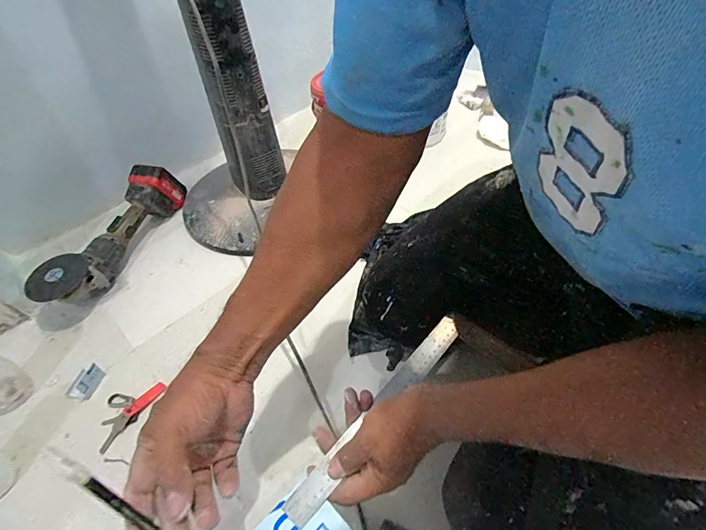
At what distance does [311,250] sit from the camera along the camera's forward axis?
1.156 feet

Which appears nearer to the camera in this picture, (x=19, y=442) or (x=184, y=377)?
(x=184, y=377)

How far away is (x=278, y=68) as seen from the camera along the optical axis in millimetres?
1097

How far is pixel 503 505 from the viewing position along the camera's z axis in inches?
14.36

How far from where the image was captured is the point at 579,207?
23.3 centimetres

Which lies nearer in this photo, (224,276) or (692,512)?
(692,512)

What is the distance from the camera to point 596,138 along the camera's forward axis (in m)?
0.191

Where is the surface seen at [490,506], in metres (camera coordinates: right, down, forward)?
(0.134, 0.235, 0.374)

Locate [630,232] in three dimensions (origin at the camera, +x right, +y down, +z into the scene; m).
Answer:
(0.146, -0.017, 0.201)

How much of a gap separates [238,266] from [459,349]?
1.597ft

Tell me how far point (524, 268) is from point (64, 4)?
918 mm

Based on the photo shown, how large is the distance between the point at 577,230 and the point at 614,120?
8.9 cm

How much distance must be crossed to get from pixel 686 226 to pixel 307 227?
0.259m

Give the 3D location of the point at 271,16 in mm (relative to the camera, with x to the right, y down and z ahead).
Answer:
(-215, -656, 1013)

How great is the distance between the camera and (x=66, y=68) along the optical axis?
0.770 metres

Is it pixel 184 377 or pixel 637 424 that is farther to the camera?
pixel 184 377

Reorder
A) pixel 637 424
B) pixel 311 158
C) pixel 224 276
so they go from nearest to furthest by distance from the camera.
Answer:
1. pixel 637 424
2. pixel 311 158
3. pixel 224 276

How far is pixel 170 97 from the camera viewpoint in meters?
1.056

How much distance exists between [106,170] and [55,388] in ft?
1.845

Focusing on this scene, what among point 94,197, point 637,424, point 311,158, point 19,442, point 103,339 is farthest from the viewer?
point 94,197

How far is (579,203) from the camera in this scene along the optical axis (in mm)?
231

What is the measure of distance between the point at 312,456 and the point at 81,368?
416 mm

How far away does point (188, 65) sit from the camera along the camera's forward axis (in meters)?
1.076
